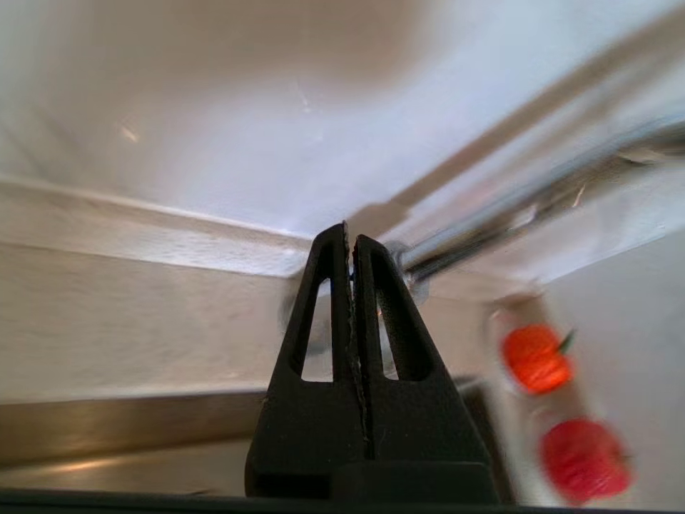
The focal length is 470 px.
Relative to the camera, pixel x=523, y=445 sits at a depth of 52 cm.
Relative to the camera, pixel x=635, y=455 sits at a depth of 53 cm.
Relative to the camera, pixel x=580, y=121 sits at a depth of 32 cm.
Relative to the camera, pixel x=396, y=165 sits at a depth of 31 cm.
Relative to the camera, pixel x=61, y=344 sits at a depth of 25 cm.
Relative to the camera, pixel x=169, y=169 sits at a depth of 27 cm.
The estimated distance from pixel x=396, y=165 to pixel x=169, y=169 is 15 cm.
